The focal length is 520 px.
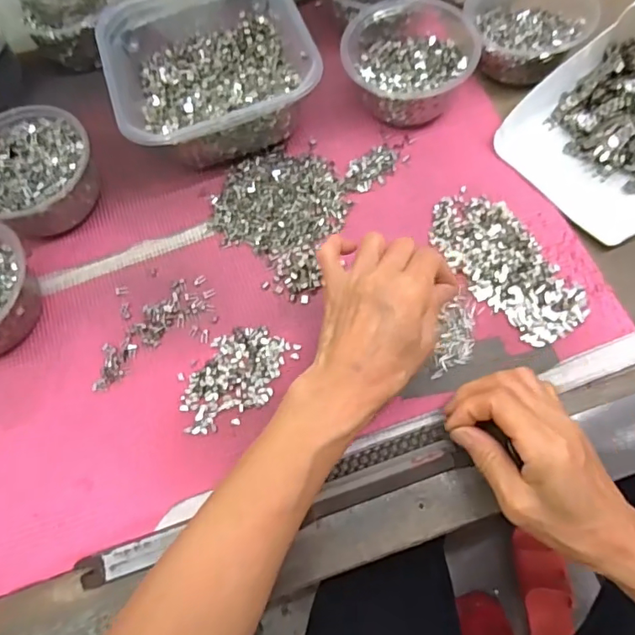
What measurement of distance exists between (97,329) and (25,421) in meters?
0.085

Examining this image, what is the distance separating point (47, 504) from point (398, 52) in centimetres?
47.9

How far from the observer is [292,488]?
29.3 centimetres

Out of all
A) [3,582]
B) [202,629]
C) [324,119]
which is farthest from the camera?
[324,119]

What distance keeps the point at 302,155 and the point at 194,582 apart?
1.156 feet

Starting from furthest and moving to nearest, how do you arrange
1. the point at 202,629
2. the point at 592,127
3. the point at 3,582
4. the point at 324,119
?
the point at 324,119 → the point at 592,127 → the point at 3,582 → the point at 202,629

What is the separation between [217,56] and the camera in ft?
1.650

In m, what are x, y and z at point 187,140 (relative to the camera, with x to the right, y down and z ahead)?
(-0.108, -0.148, 0.435)

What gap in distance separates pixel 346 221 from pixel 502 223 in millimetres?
131

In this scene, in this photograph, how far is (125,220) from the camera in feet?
1.561

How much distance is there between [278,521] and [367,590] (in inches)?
11.59

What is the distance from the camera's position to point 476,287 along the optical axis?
0.407 meters

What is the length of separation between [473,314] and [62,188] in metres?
0.344

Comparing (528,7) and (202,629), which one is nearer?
(202,629)

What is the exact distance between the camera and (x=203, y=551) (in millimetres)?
284

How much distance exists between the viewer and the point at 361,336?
321 millimetres

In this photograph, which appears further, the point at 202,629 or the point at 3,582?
the point at 3,582

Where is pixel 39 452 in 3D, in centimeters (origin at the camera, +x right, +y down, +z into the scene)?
(-20.4, 9.9, 39.2)

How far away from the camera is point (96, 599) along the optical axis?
365mm

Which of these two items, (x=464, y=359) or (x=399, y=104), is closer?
(x=464, y=359)

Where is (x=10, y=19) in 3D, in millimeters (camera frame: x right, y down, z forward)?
(-298, -290, 509)

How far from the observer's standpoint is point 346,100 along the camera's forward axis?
1.646 ft

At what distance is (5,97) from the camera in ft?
1.799
